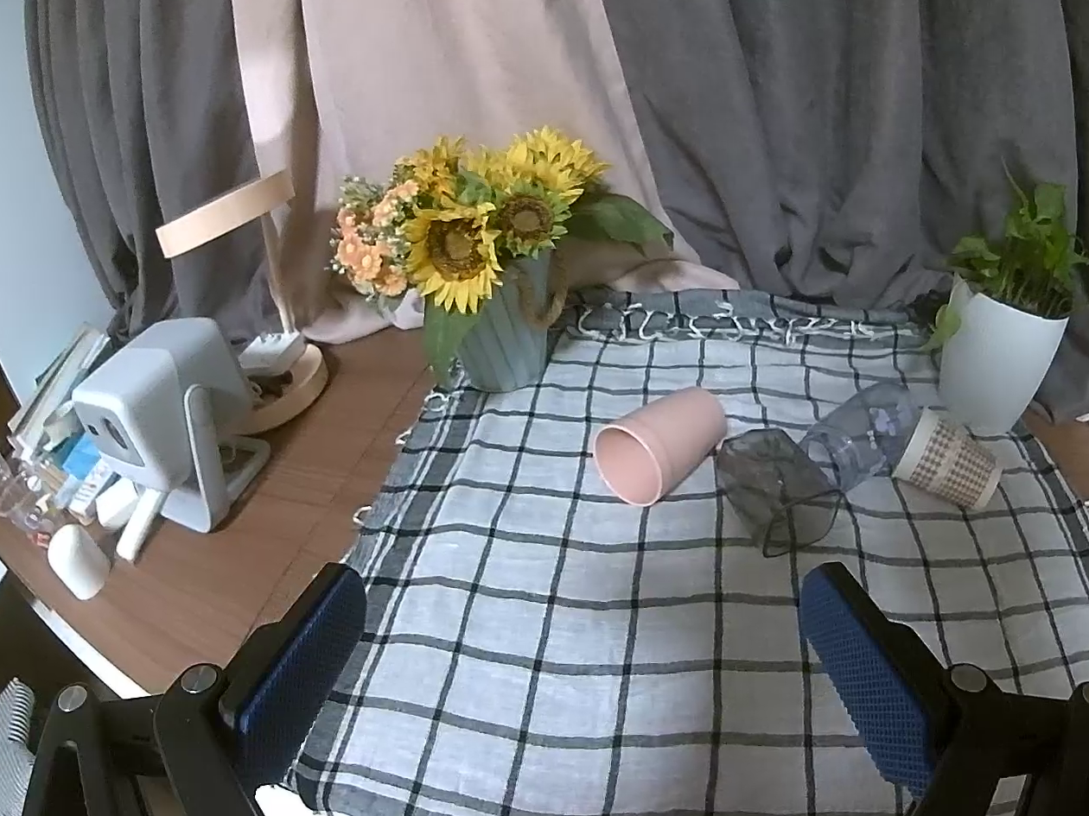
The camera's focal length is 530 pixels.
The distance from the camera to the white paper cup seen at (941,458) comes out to 37.4 cm.
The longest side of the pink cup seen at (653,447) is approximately 12.2 cm.
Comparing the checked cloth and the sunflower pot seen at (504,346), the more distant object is the sunflower pot.
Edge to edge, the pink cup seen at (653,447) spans 6.6 cm.
